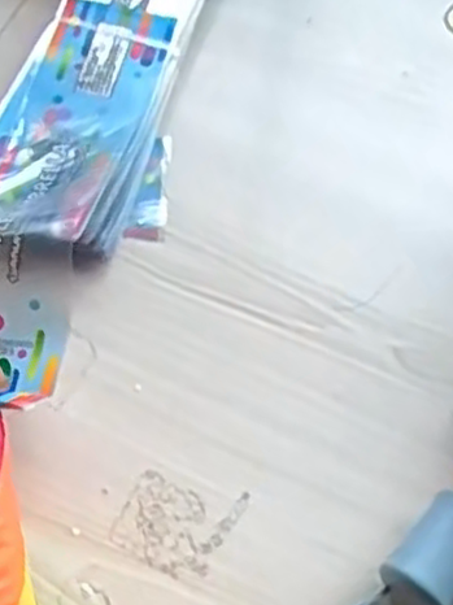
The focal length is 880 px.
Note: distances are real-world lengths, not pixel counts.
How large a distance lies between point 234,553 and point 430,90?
1.089 ft

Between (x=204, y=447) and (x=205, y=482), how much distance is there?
0.021m

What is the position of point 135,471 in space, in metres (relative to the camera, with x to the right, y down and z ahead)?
(-0.050, 0.093, 0.474)

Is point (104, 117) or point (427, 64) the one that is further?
point (427, 64)

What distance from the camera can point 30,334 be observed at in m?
0.467

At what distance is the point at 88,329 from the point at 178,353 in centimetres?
5.4

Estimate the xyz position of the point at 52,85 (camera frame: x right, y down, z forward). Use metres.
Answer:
(-0.108, -0.135, 0.544)

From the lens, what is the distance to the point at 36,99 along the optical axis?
53.8cm

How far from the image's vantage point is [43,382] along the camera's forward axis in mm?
448

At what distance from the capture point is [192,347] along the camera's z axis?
0.512 metres

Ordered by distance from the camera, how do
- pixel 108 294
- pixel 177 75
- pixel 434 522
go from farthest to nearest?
pixel 177 75, pixel 108 294, pixel 434 522

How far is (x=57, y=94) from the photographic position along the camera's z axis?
0.542 m

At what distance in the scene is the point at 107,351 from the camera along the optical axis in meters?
0.502

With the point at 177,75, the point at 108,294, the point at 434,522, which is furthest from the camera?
the point at 177,75

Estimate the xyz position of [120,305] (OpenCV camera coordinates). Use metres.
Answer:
(-0.063, 0.002, 0.513)

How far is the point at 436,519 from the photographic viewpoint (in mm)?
444

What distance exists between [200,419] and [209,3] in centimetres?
29.2

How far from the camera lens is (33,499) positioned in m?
0.463

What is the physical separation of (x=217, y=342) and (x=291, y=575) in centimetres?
13.9

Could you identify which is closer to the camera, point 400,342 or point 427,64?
point 400,342

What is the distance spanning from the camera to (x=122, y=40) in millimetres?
577

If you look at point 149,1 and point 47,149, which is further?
point 149,1
